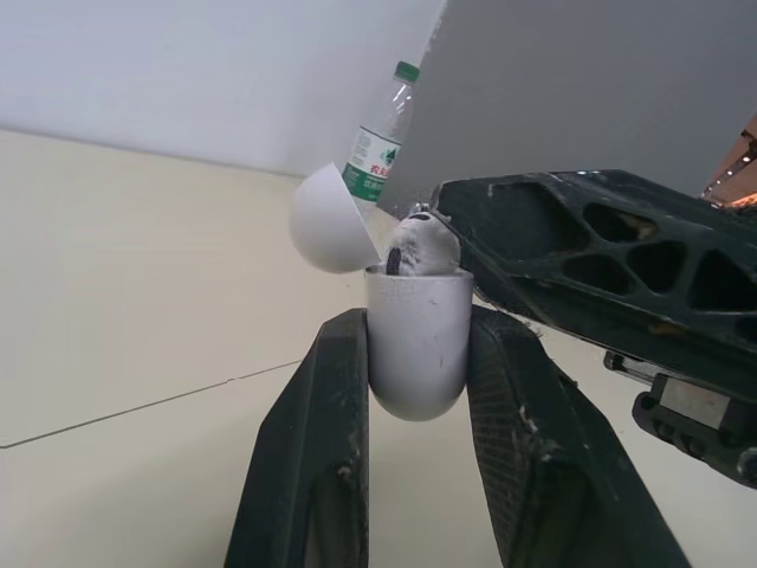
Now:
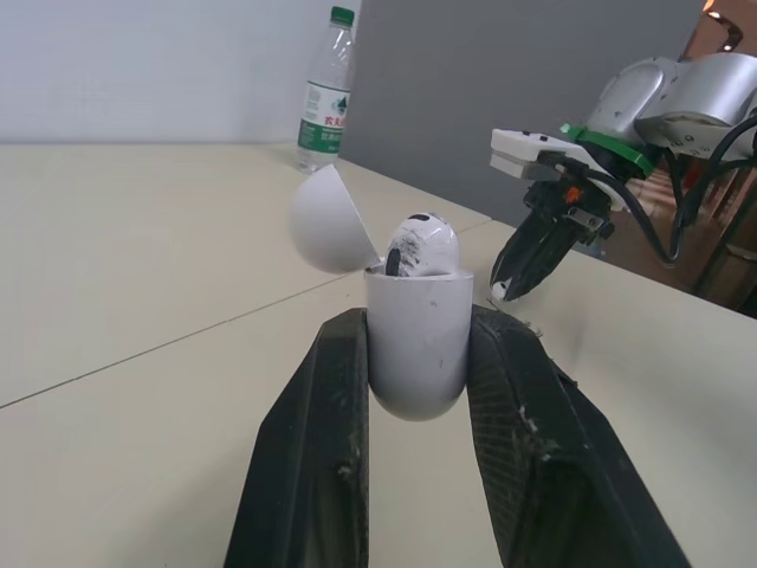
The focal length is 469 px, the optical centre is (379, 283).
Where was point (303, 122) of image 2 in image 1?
[348, 166]
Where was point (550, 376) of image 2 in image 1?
on the gripper
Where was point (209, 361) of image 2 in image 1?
[233, 418]
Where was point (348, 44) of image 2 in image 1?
[408, 98]
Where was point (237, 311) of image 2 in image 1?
[265, 362]
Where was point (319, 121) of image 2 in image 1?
[365, 168]
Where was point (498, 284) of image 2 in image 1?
hidden
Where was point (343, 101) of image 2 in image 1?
[392, 152]
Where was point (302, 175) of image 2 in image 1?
hidden
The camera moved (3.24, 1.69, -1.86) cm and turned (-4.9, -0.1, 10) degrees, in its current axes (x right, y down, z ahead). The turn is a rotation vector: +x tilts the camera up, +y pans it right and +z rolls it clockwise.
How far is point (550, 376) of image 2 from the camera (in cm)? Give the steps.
Same point in image 1: it moves with the camera, so can't triangulate
Depth ~ 6.9 cm
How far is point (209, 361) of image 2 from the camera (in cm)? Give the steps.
Same point in image 1: (233, 418)
Lens distortion: small
With the camera's turn undone = (233, 418) rotated by (4.9, 0.1, -10) degrees = (259, 398)
Shift in x = 259 - 209 = 50 px
Pixels from centre = 259 - 379 = -120 px
Depth = (focal length * move right - pixels from centre * move ahead) / shift = (469 * 3.24 - (-120) * (-1.86)) / 50 = (1519.56 - 223.2) / 50 = 1296.36 / 50 = 25.9 cm
